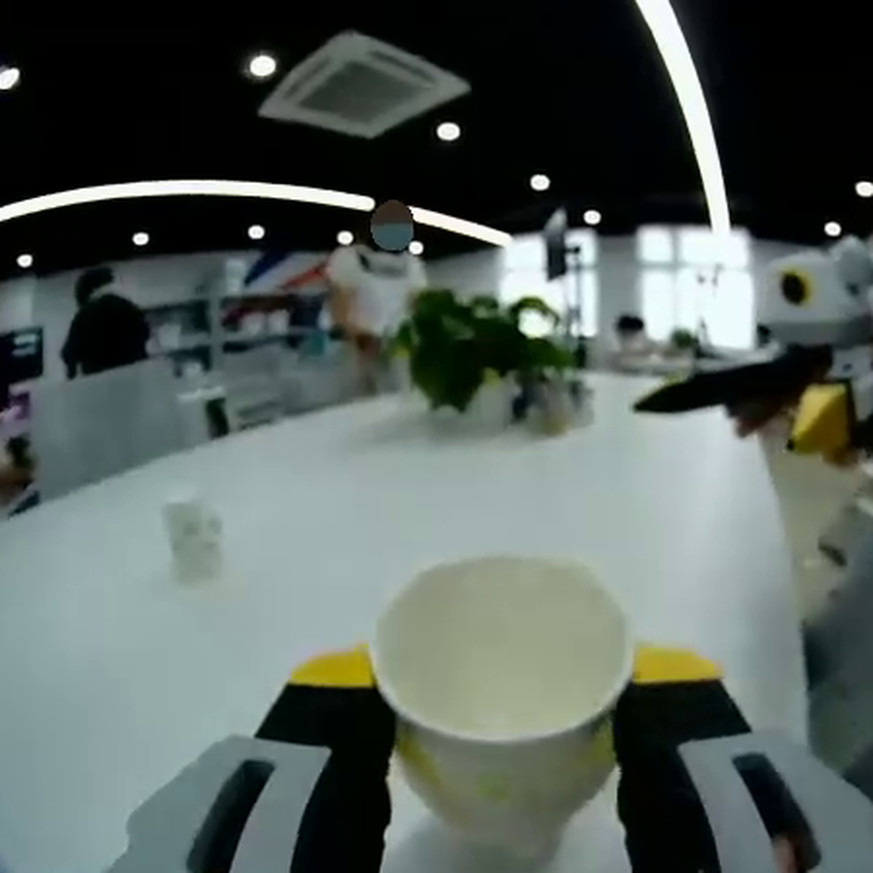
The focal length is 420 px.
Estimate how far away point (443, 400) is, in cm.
80.5
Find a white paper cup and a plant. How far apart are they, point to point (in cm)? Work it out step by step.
White paper cup: pixel (495, 761), depth ≈ 7.4 cm
Plant: pixel (460, 344), depth ≈ 71.3 cm
Offset across the image ≈ 29.7 cm
Depth offset = 71.3 - 7.4 = 63.9 cm
Distance = √(offset across the image² + depth offset²) = √(29.7² + 63.9²) = 70.5 cm
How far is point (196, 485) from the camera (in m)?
0.59
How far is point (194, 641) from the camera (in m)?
0.25
